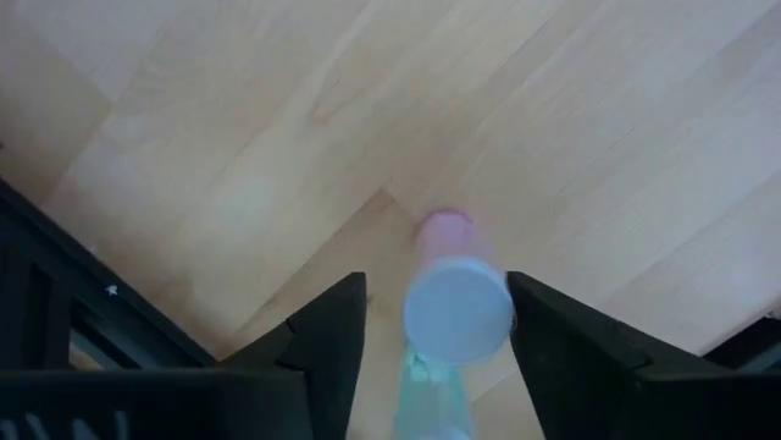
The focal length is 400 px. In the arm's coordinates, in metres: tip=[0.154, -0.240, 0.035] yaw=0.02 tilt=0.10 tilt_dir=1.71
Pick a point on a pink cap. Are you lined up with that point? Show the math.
Pink cap: pixel (454, 293)
Where the gripper would land: (430, 292)
Error right in the picture ≈ 0.003 m
Error up in the picture ≈ 0.009 m
Picture right, in the arm's axes = (cos(yaw), sin(yaw)) = (cos(0.02), sin(0.02)) = (1.000, 0.020)
Picture up, in the arm's axes = (-sin(yaw), cos(yaw)) = (-0.020, 1.000)
Move = error right × picture right + error up × picture up = 0.003 × (1.000, 0.020) + 0.009 × (-0.020, 1.000) = (0.003, 0.009) m
Goal = tip + move = (0.154, -0.240) + (0.003, 0.009) = (0.157, -0.231) m
Distance to move = √(0.003² + 0.009²) = 0.009 m
Lined up (within 0.02 m)? 0.009 < 0.02, so yes
